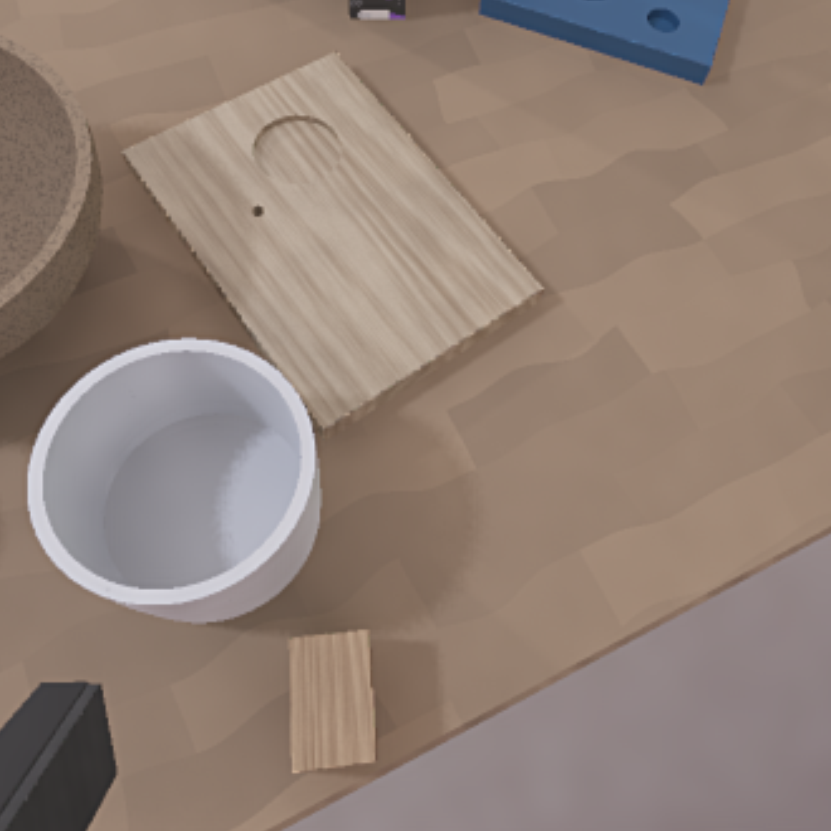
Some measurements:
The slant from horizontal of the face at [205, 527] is 0°.
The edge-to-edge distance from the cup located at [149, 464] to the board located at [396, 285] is 0.7 cm.
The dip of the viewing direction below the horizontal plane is 69°.
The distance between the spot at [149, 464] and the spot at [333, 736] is 9.8 cm.
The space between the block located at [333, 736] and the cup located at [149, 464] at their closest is 1.4 cm.
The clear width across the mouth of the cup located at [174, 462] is 6.3 cm.
